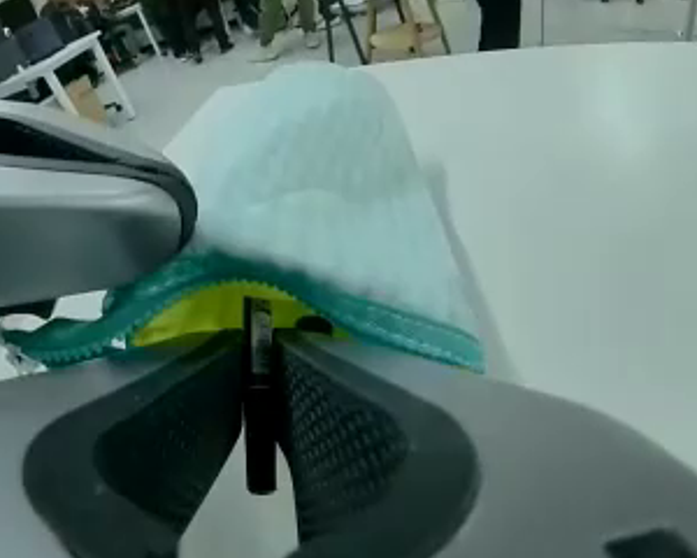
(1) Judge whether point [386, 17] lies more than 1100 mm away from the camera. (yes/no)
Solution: Yes
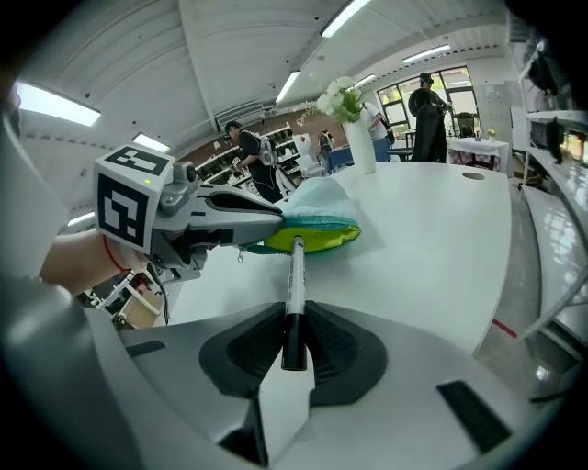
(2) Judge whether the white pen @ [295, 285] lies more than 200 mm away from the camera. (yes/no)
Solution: No
